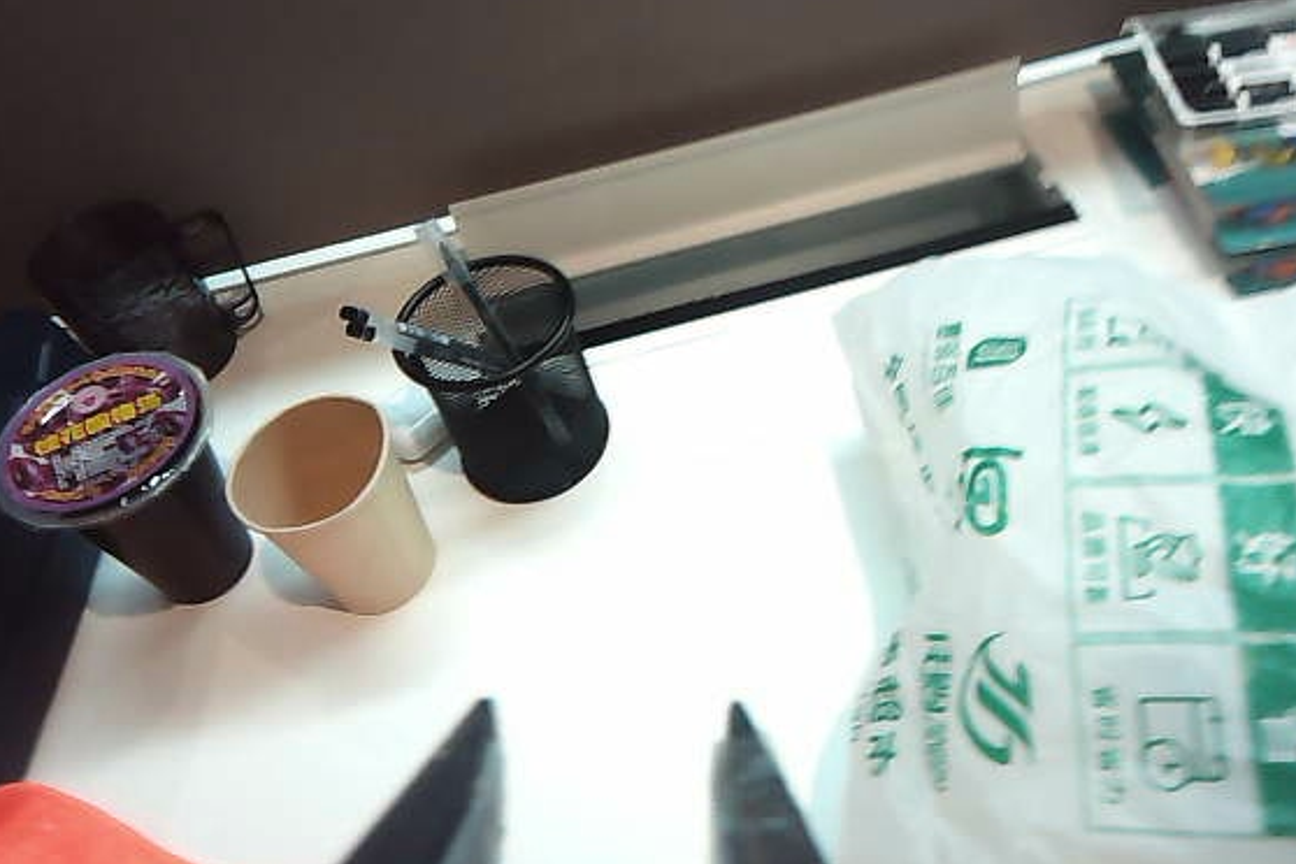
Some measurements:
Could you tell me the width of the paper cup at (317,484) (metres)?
0.062 metres
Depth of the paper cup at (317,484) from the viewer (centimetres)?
51.8 centimetres
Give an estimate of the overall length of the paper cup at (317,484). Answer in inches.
4.2 inches
